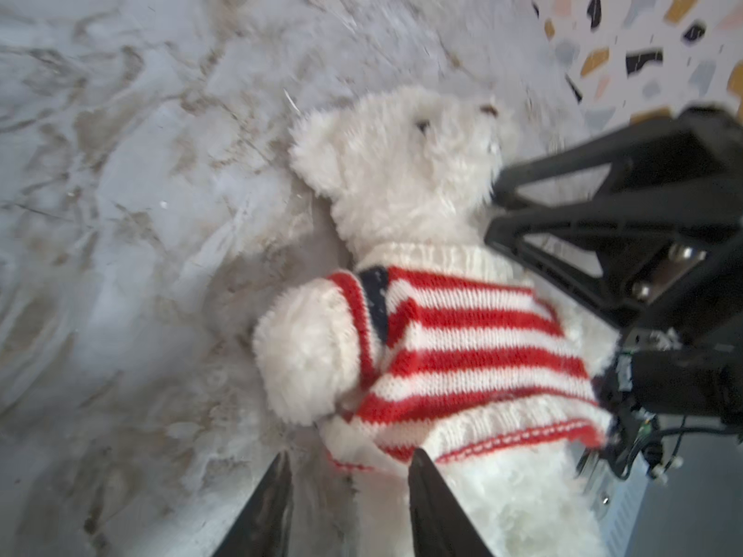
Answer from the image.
**Please indicate whether the robot's gripper is to the left or right of the teddy bear in the image.**
left

**Which direction in the image should the striped sweater located at (474,381) move to be in line with the gripper? Say right or left.**
left

**Would a 0.06 m advance of the gripper push its fingertips past the spot where they're even with the striped sweater located at (474,381)? Yes or no?**
Yes.

